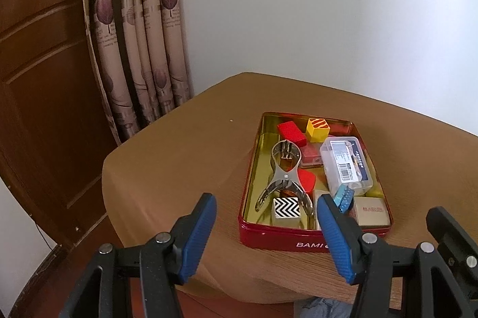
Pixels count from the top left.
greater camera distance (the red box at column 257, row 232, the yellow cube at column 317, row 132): the yellow cube
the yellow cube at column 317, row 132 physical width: 4.4 centimetres
